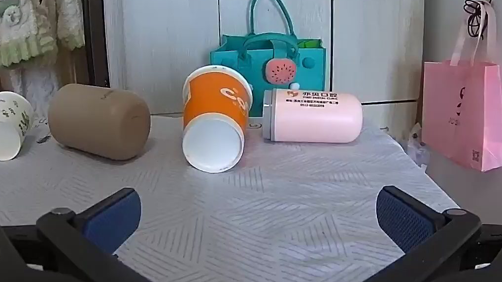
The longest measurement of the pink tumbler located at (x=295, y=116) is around 11 centimeters.
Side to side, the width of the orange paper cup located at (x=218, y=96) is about 6 centimeters.
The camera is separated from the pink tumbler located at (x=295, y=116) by 40 centimeters.
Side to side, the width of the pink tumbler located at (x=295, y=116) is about 6 centimeters.
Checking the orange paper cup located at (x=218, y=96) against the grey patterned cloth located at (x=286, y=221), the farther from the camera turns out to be the orange paper cup.
